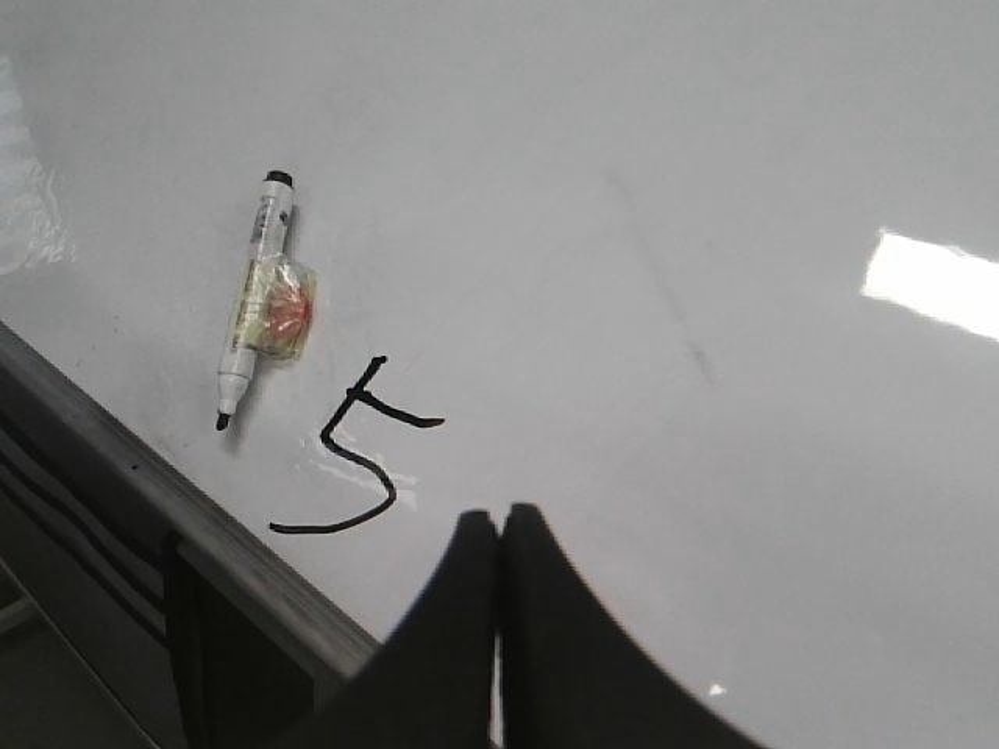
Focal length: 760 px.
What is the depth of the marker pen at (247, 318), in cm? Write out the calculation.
True size: about 12.7 cm
Opposite edges: (221, 429), (283, 174)
Size in the image = sqrt((283 - 221)^2 + (429 - 174)^2) = 262 px
Distance from the camera = focal length * true size / size in the image = 760 * 12.7 / 262 = 36.8 cm
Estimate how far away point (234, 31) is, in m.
0.46
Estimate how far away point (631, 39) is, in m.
0.35
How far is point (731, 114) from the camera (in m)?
0.32
